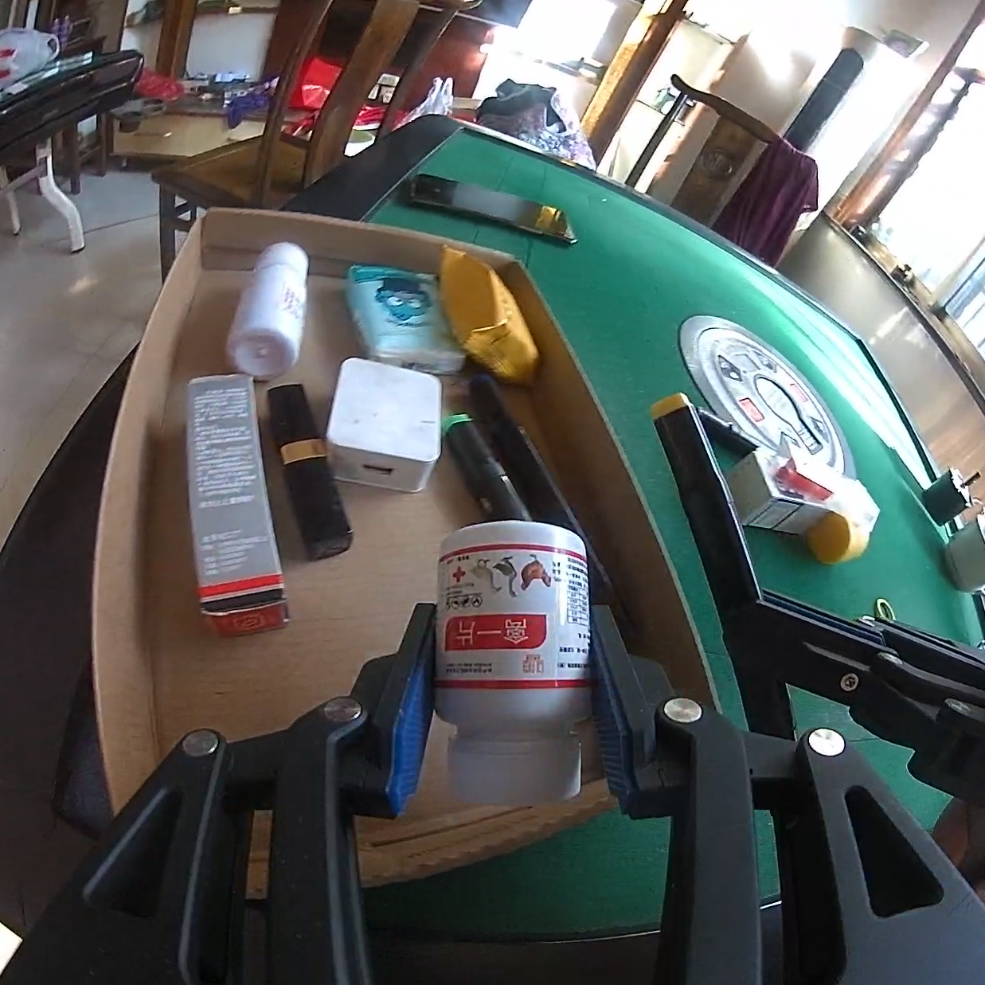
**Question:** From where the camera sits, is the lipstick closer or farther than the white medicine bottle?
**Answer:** farther

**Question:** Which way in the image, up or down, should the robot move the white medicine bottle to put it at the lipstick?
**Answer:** up

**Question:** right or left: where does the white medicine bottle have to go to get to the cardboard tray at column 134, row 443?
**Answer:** left

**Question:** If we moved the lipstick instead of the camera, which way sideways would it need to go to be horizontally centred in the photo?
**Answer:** right

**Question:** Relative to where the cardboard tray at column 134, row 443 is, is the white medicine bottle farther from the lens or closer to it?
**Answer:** closer

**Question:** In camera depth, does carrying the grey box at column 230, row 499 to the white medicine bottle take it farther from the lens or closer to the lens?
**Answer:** closer

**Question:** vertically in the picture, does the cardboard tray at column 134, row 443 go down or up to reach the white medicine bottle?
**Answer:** down

